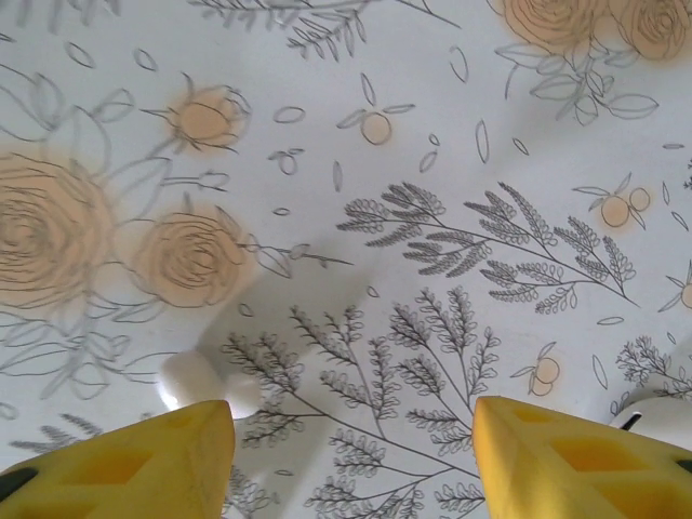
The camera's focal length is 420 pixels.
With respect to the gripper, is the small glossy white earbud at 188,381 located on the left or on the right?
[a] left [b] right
a

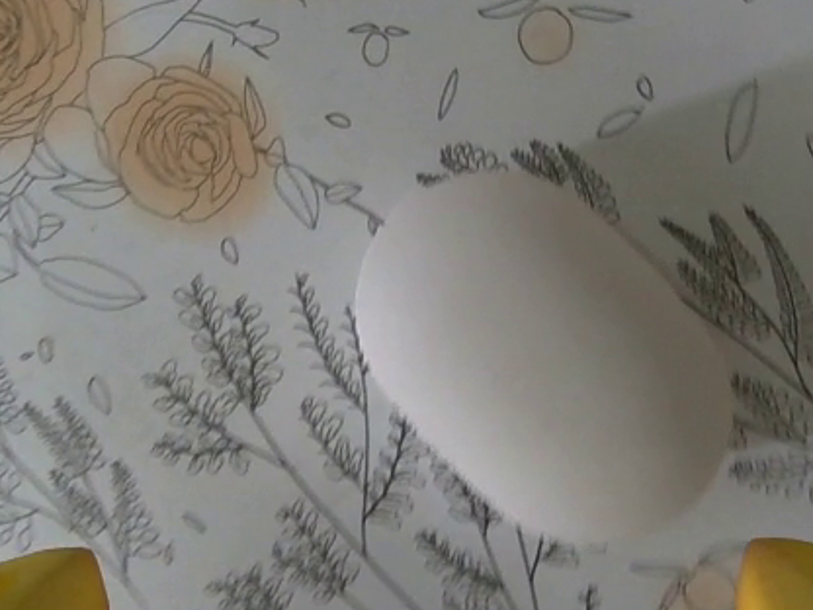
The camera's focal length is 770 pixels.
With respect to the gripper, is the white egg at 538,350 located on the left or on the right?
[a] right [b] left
a

